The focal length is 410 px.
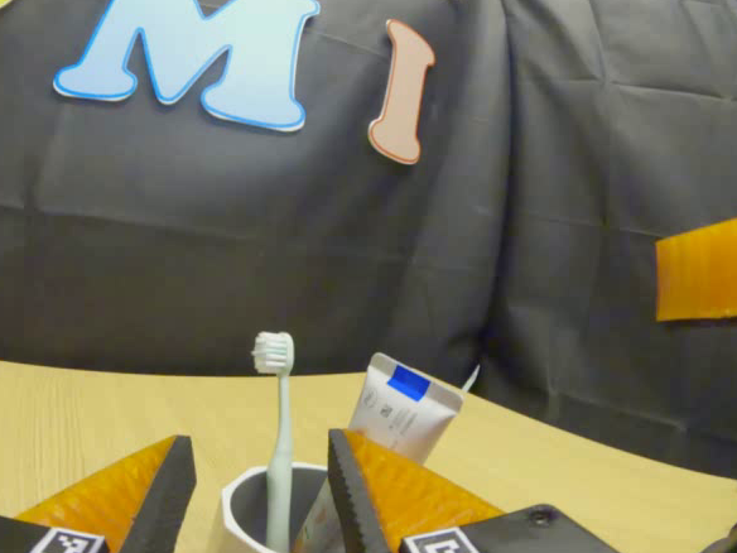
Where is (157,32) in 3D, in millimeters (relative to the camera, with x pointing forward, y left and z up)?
(463, 306, 446)

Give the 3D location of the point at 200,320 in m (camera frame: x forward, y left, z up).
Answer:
(0.580, 0.257, -0.079)

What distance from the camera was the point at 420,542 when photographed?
0.070 meters

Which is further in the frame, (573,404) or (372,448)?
(573,404)

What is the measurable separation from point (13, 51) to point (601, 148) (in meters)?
1.275

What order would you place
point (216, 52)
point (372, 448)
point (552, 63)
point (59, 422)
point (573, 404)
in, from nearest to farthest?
point (372, 448) < point (59, 422) < point (216, 52) < point (573, 404) < point (552, 63)

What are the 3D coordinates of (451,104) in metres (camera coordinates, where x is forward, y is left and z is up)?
(0.928, -0.233, 0.482)

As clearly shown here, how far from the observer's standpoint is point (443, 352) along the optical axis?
3.264ft

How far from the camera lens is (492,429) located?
56.7 centimetres

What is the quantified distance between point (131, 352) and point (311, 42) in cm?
70.9

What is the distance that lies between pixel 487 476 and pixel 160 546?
429mm

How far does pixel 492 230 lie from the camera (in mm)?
1021

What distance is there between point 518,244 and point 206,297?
31.22 inches

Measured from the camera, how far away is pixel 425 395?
0.455 ft

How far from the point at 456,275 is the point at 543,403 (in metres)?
0.427

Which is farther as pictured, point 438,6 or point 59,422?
point 438,6

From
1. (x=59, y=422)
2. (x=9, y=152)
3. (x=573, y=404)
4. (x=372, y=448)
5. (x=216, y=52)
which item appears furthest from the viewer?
(x=573, y=404)

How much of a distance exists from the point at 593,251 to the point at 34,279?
112.4 cm

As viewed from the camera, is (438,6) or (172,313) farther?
(438,6)

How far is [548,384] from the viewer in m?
0.900

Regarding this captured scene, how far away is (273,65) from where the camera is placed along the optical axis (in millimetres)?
606

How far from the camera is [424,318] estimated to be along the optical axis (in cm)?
93.4

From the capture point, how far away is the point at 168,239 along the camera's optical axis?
1.745 ft
